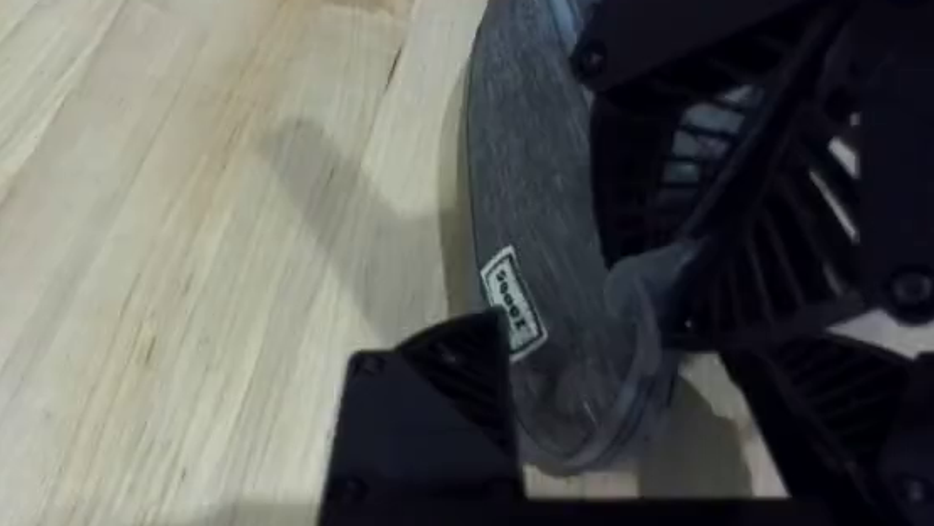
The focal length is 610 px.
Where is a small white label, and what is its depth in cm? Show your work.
Position in the image: (503, 280)
Edge pixels: (494, 257), (531, 351)
Size in pixels = √((531 - 494)² + (351 - 257)²) = 101 px
Physical size ≈ 3.7 cm
Depth = focal length × physical size / size in pixels = 610 × 3.7 / 101 = 22.3 cm
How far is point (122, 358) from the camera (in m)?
0.241
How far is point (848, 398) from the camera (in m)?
0.148
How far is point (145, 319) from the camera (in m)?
0.248
